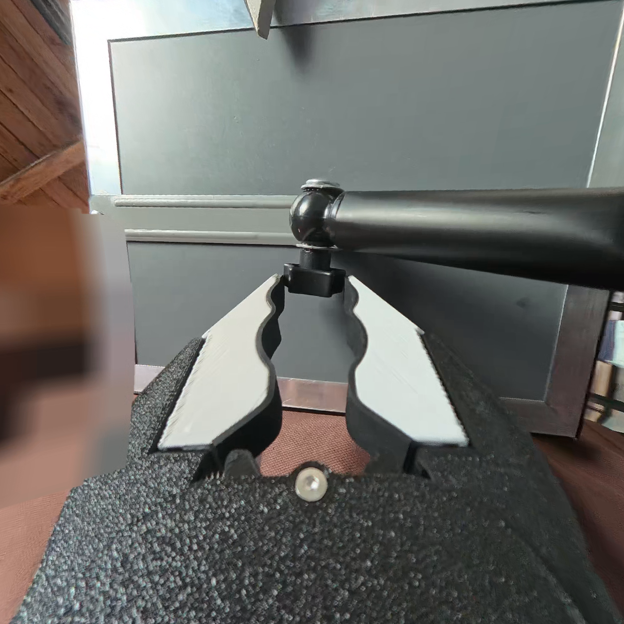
(1) If I'm looking through this camera, how far away is point (208, 290)?
Solution: 0.183 m.
(2) Is the camera closer to point (381, 3) than to point (221, 384)? True or false?
Solution: False.
(3) What's the range from the camera to point (242, 448)?
Solution: 0.067 m.
(4) Estimate the distance between the camera and point (337, 73).
Solution: 0.143 m.
(5) How far from point (381, 3) is point (483, 202)?
Solution: 0.130 m.
(6) Let me know the depth of point (483, 202).
Solution: 0.083 m.
